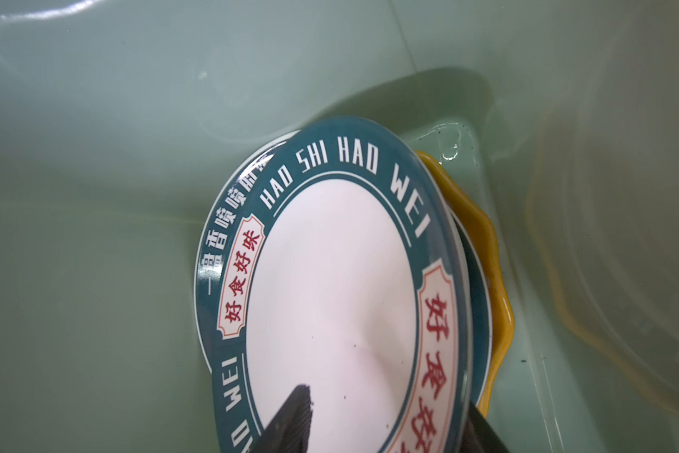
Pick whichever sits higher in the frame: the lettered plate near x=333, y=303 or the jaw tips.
In the frame, the lettered plate near x=333, y=303 appears higher than the jaw tips.

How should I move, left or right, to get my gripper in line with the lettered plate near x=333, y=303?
The answer is left.

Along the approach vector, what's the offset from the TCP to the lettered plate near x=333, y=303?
I'd say 0.046 metres.

